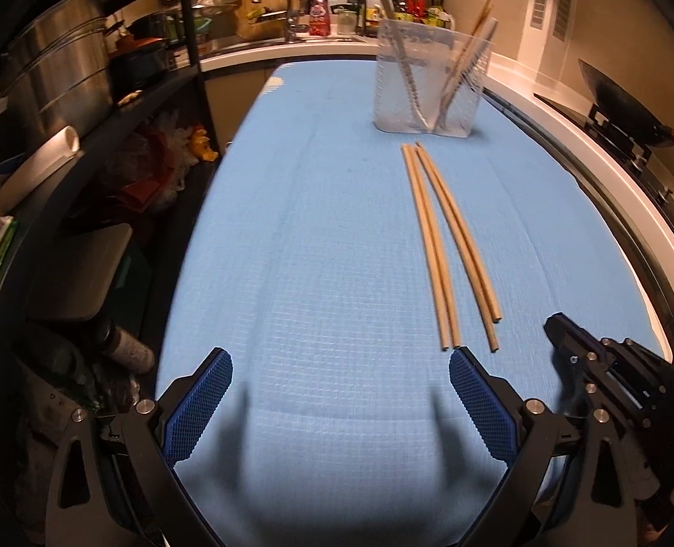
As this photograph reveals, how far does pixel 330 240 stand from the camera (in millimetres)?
201

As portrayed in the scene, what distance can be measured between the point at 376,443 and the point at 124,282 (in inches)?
20.96

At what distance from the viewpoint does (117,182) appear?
47.0 cm

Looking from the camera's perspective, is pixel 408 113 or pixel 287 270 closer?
pixel 287 270

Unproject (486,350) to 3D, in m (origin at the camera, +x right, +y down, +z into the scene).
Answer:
(0.094, 0.049, 0.149)

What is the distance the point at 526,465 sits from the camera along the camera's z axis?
0.137ft

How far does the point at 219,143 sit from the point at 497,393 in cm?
107.4

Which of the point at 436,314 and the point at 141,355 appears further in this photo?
the point at 141,355

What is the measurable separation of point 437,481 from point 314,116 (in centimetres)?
41.9

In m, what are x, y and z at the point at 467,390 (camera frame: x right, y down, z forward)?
(0.051, 0.046, 0.091)

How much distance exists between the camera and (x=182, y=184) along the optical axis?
761 mm

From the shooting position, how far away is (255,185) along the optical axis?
0.800ft

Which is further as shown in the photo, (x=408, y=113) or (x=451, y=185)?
(x=408, y=113)

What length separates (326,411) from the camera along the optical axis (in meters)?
0.131

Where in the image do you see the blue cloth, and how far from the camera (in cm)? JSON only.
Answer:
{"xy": [323, 259], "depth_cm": 19.2}

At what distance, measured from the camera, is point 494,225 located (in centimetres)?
21.5

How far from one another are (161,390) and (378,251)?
177 mm

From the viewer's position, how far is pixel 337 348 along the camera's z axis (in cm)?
15.3
